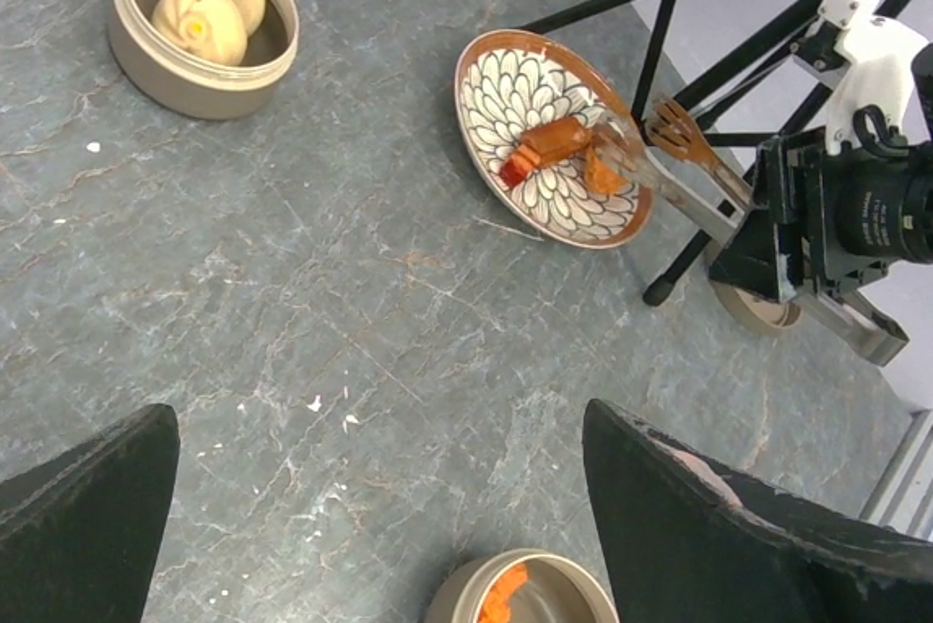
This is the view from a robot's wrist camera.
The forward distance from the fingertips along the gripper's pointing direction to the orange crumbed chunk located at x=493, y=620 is 4.3cm.
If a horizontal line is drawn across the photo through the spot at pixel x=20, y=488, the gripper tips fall above it.
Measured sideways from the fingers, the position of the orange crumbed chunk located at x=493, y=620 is 6.2cm to the right.
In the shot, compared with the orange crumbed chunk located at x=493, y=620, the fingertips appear higher.
